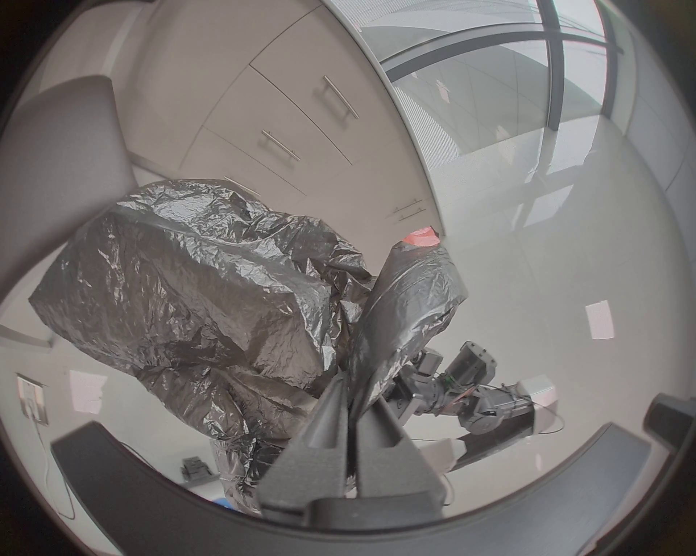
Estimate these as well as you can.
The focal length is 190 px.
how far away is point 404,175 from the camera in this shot 0.669 m.
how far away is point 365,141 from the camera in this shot 0.521 m.
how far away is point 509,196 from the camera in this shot 0.923 m.
